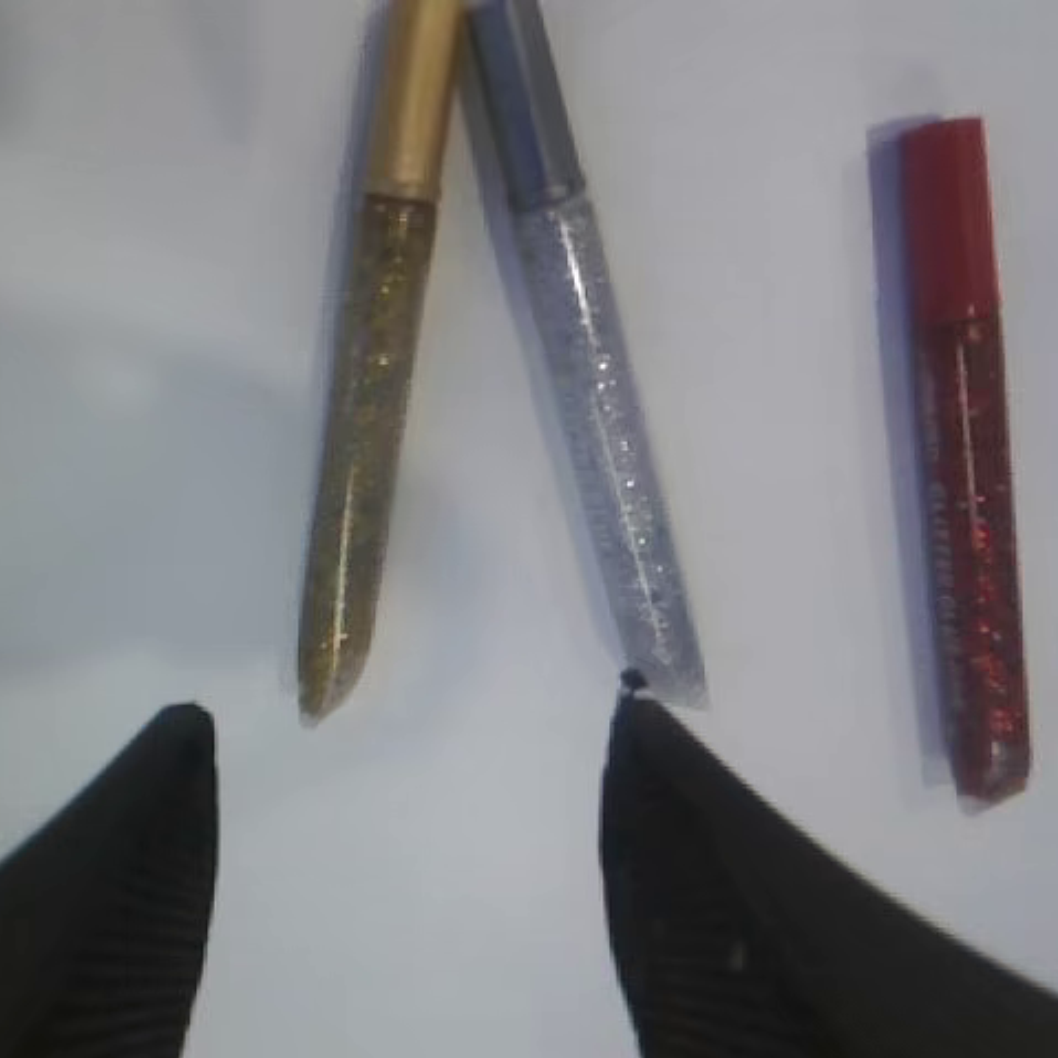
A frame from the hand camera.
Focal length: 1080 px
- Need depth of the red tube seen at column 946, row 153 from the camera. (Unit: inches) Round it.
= 7
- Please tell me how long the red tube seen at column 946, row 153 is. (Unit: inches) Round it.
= 5
